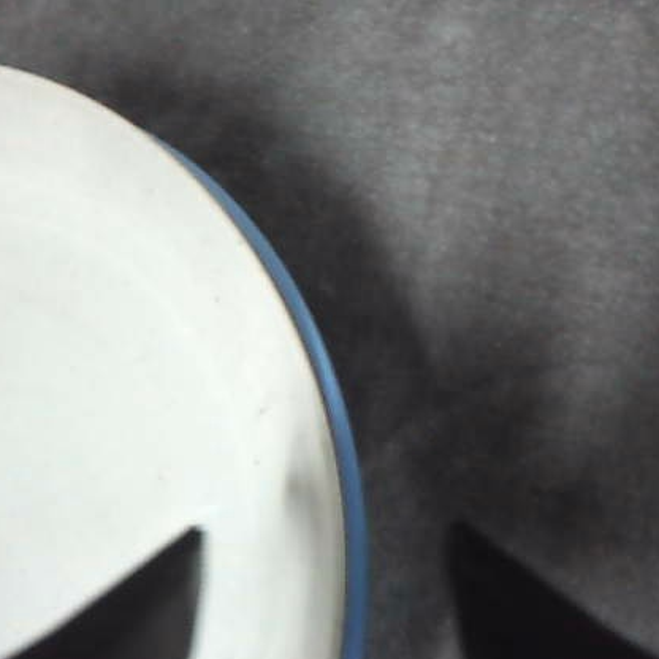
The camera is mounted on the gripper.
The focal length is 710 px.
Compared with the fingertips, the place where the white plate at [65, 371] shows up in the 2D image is higher.
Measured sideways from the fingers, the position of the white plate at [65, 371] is 59 mm left.
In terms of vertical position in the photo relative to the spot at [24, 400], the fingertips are further down.
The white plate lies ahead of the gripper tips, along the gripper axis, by 48 mm.
